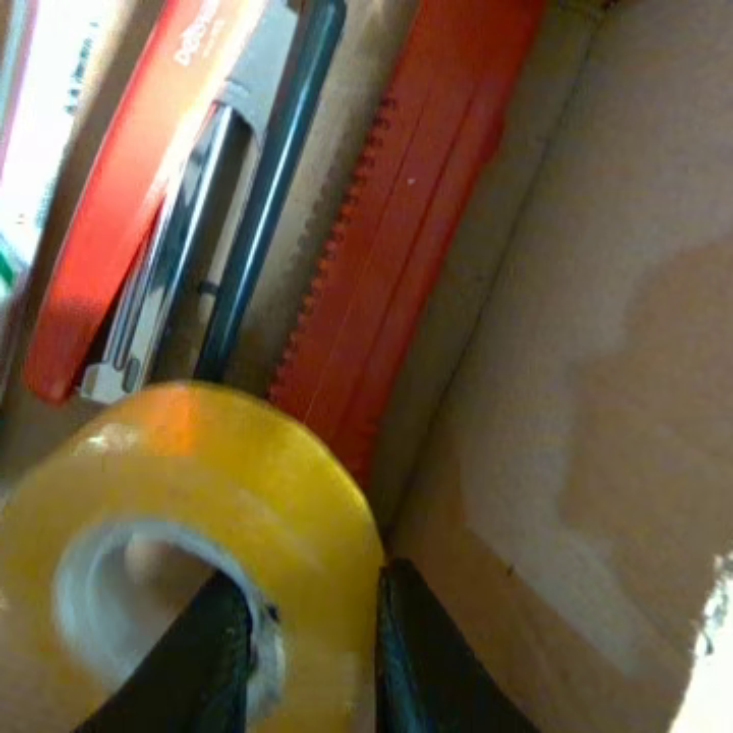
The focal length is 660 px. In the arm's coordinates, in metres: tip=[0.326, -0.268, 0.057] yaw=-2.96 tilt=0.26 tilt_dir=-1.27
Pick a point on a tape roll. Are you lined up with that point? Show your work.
Tape roll: at (196, 485)
Going straight down, the gripper lands at: (296, 602)
Offset right in the picture ≈ -0.013 m
Offset up in the picture ≈ 0.019 m
Picture right, in the arm's axes = (cos(yaw), sin(yaw)) = (cos(-2.96), sin(-2.96)) = (-0.984, -0.181)
Picture up, in the arm's axes = (-sin(yaw), cos(yaw)) = (0.181, -0.984)
Move = offset right * picture right + offset up * picture up = -0.013 * (-0.984, -0.181) + 0.019 * (0.181, -0.984) = (0.016, -0.016) m
Target = tip + move = (0.326, -0.268) + (0.016, -0.016) = (0.342, -0.284) m
Length of the move = sqrt(0.016^2 + (-0.016)^2) = 0.023 m
Lined up (within 0.02 m)? 0.023 >= 0.02, so no
